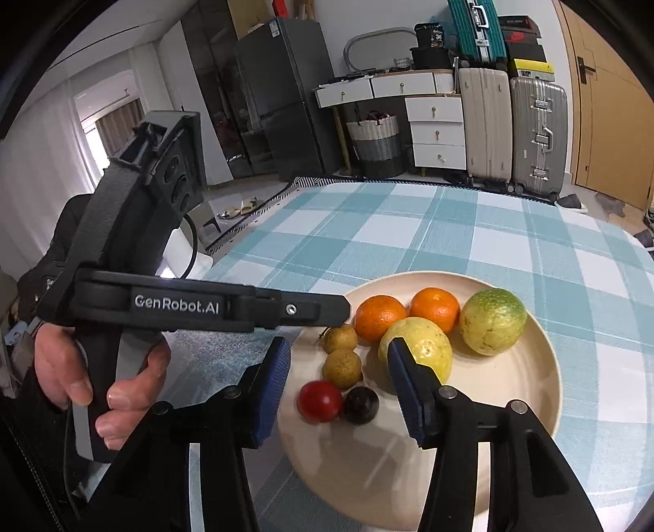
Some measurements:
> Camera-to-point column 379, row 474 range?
12.5 cm
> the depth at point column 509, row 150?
105.6 cm
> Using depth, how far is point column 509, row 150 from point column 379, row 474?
161.1 cm
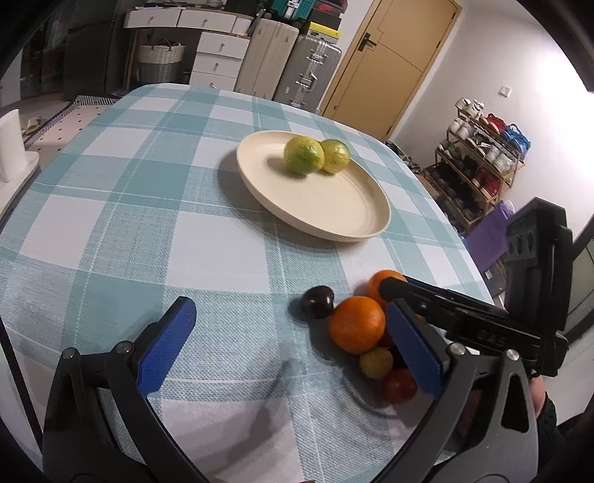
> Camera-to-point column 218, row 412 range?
9.8 cm
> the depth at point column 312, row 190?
27.7 cm
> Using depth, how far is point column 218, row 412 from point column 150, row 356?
7.1 cm
